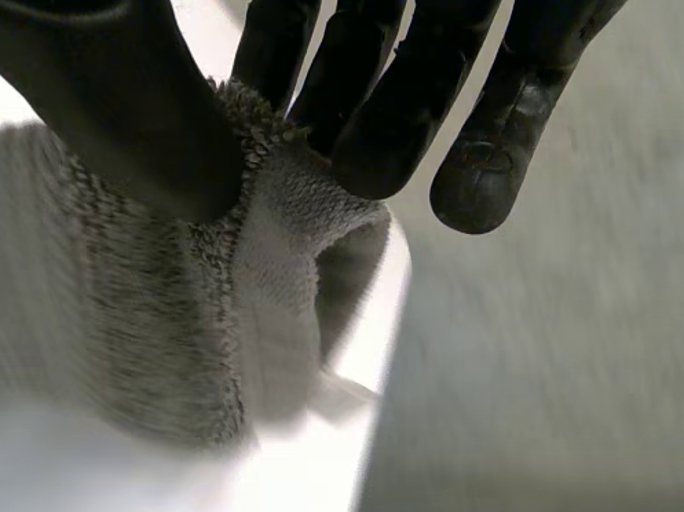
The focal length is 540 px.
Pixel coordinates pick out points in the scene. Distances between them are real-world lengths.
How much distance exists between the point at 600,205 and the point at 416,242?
20.4 centimetres

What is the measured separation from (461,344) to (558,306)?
0.128m

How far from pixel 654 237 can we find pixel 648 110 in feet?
0.455

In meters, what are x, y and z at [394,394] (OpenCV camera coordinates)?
(0.073, 0.196, 0.788)

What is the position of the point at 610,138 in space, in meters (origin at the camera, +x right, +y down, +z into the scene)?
(0.273, -0.120, 0.567)

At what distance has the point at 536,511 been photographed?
821 millimetres

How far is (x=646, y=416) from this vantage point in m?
0.706

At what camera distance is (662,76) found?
0.530 meters

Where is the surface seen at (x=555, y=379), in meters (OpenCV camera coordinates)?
(0.268, 0.155, 0.711)

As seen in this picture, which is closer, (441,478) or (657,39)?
(657,39)

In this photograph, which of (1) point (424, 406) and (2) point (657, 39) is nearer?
(2) point (657, 39)

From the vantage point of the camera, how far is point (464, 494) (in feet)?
2.772

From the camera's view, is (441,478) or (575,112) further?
(441,478)

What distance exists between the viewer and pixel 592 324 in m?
0.665

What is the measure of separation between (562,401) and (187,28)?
24.91 inches

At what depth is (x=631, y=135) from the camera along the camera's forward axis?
0.561 metres

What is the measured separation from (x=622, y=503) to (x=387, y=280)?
0.504 meters

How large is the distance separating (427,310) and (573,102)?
29.8 cm

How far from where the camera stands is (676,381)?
0.675 m

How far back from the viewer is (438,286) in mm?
689

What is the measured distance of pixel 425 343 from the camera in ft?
2.399
